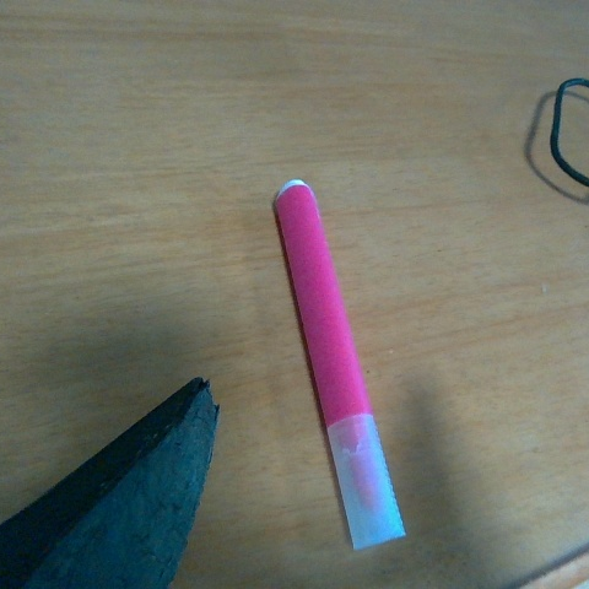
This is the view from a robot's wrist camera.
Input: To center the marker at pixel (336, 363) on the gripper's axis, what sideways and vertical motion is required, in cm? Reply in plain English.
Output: The sideways and vertical offset from the gripper's axis to the marker at pixel (336, 363) is 1.8 centimeters left and 2.7 centimeters down.
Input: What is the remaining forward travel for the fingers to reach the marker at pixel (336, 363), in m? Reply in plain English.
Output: The marker at pixel (336, 363) lies ahead of the gripper tips, along the gripper axis, by 0.045 meters.
